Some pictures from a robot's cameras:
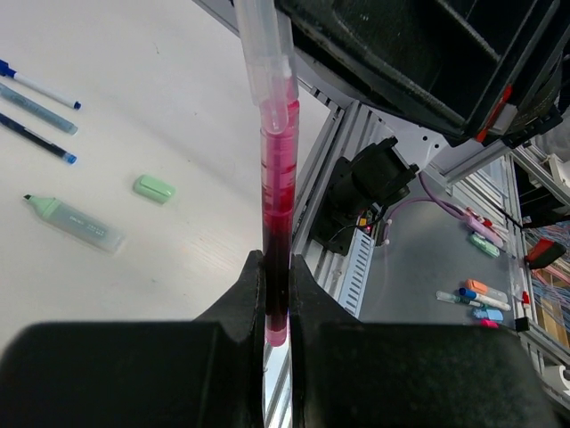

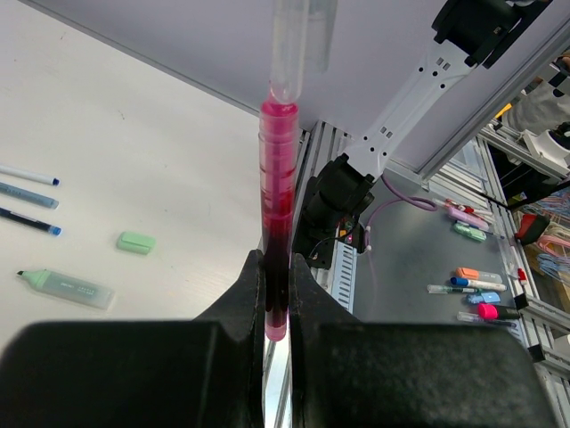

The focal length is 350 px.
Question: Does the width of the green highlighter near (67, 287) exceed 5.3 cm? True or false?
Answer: false

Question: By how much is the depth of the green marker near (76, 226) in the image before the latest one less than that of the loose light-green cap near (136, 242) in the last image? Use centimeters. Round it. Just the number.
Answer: 9

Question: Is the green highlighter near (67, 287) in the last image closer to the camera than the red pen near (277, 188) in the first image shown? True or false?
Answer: false

